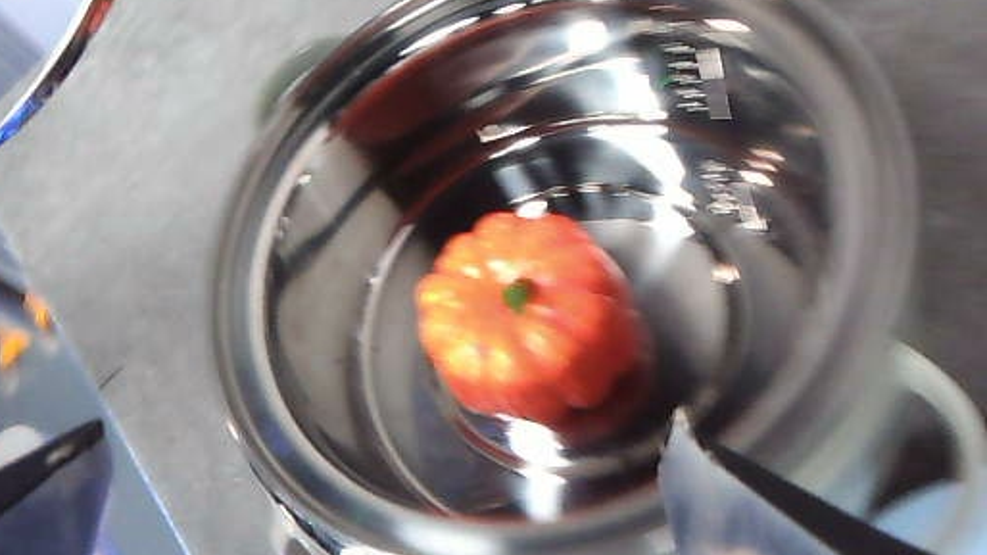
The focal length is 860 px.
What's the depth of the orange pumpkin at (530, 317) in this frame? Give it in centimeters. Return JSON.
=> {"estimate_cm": 30.1}
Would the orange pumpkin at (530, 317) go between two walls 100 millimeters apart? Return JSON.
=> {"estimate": true}
